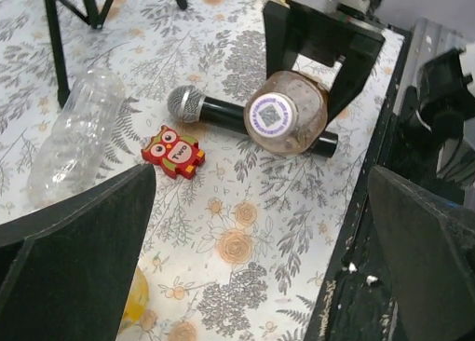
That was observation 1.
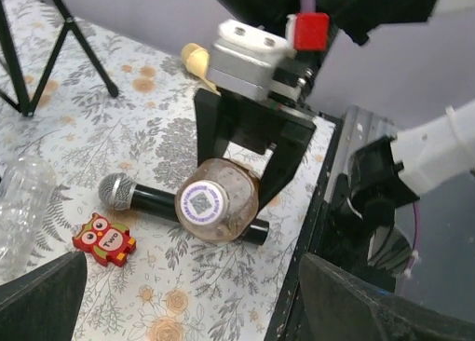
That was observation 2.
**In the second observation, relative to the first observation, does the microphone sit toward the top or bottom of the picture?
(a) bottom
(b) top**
a

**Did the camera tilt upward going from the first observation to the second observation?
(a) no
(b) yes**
b

